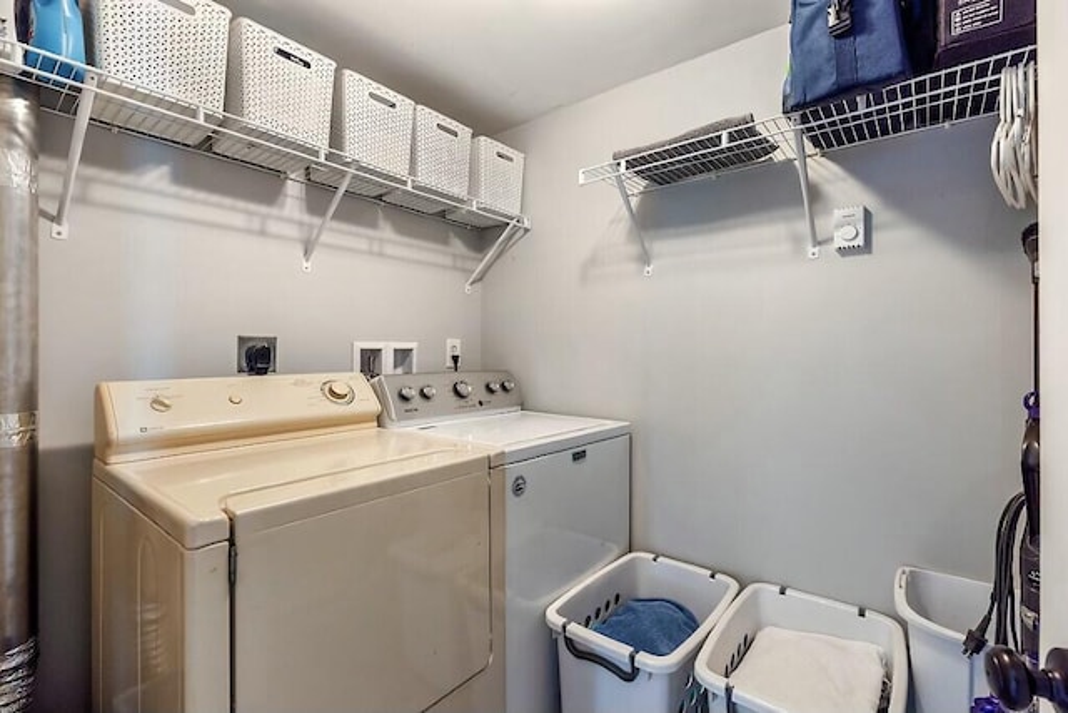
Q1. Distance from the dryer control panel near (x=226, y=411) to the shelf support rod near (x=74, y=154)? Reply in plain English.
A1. 557 mm

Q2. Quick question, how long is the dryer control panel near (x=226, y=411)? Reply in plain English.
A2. Around 570 mm long.

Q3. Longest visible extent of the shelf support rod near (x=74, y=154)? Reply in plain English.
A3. 315 mm.

